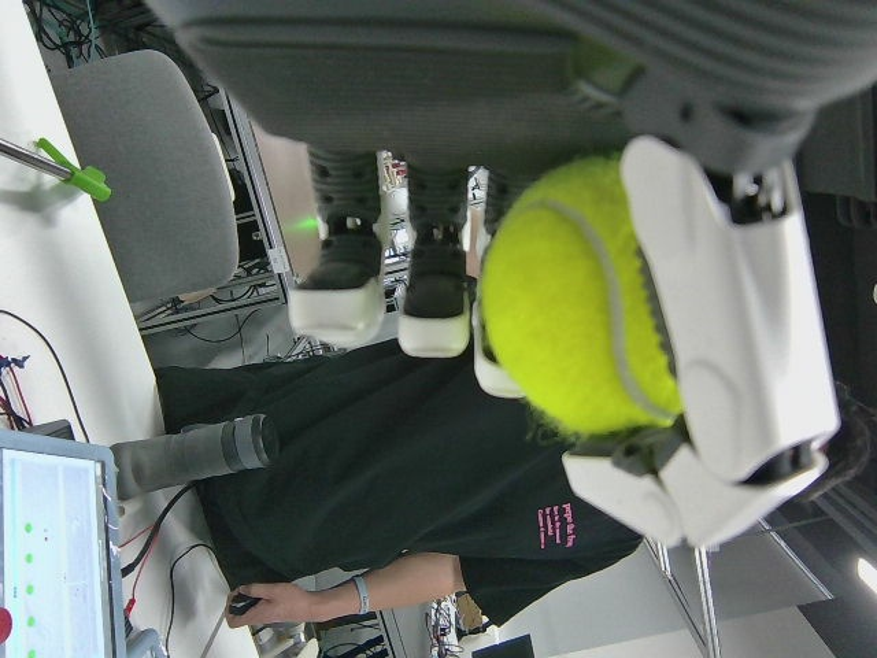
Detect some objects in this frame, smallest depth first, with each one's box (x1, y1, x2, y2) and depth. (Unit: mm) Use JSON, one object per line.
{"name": "laptop", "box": [0, 430, 126, 658], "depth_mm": 634}
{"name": "metal rod", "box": [0, 138, 71, 181], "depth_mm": 766}
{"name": "gray bottle", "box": [111, 415, 278, 500], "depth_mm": 884}
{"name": "green plastic clamp", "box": [37, 137, 112, 202], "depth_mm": 905}
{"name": "gray chair", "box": [52, 51, 238, 303], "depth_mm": 1256}

